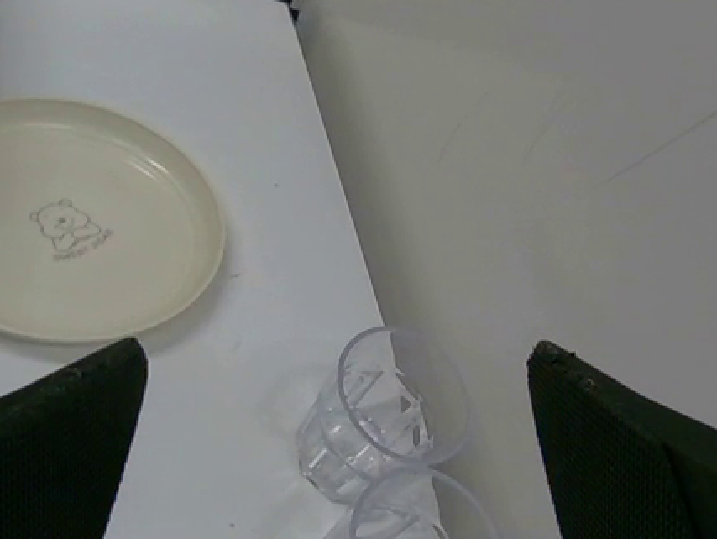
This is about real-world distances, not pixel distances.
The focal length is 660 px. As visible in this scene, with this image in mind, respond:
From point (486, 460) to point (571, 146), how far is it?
0.21m

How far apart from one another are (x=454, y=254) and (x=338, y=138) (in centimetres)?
23.1

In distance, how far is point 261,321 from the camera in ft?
1.51

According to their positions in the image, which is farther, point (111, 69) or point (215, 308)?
point (111, 69)

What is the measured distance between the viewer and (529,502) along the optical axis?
1.299 feet

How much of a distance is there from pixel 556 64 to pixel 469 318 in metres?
0.17

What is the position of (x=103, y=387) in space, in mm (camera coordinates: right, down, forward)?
(-49, 22, 125)

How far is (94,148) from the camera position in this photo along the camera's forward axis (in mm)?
483

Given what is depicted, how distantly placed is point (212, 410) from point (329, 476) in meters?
0.08

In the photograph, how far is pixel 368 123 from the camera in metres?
0.60

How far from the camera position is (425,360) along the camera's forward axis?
0.48 m

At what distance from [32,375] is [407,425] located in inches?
9.24

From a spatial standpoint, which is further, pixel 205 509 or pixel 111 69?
pixel 111 69

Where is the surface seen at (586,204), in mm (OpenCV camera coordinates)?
(129, -37, 370)

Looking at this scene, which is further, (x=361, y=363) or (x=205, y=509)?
(x=361, y=363)

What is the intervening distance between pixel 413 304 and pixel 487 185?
117 millimetres

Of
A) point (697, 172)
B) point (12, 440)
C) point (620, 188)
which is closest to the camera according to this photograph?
point (12, 440)

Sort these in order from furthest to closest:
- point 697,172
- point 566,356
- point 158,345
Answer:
1. point 158,345
2. point 697,172
3. point 566,356

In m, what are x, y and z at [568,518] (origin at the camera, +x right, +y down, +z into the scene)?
(0.038, 0.045, 0.120)

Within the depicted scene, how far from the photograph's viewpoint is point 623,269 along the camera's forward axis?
1.133 feet

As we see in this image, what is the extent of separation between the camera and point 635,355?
336 mm

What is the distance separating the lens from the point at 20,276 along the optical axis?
0.40m

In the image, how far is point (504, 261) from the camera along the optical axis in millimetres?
429
